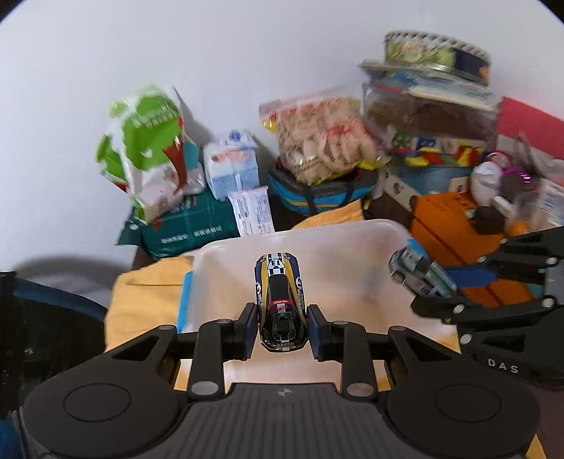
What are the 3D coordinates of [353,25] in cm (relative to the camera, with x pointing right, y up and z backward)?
(18.5, 57.5, -48.7)

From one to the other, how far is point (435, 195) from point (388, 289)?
29.2 centimetres

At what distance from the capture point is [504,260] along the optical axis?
0.149m

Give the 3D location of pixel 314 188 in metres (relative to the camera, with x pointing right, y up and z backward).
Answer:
(0.066, 0.119, -0.527)

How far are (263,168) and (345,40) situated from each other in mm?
427

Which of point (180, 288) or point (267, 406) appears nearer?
point (267, 406)

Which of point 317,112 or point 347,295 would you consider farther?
point 317,112

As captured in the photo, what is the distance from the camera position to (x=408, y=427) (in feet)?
0.141

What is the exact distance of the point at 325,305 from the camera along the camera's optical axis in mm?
398

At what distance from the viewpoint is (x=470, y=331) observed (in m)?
0.118

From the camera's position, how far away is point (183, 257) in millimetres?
470

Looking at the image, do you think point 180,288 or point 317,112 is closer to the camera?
point 180,288

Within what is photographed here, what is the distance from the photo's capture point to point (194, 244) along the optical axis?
0.537m

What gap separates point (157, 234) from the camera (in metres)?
0.506

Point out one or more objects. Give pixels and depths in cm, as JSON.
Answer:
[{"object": "pale blue carton", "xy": [232, 166], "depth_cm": 49.5}, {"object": "dark green box", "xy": [190, 226], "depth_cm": 51.6}, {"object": "round tin", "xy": [437, 53], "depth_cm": 32.0}, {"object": "orange box", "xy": [448, 218], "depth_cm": 42.7}, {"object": "white wall", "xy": [247, 53], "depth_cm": 49.3}]

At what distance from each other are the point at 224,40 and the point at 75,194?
0.560 meters

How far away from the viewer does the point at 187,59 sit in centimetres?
46.3

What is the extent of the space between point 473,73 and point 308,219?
480 millimetres
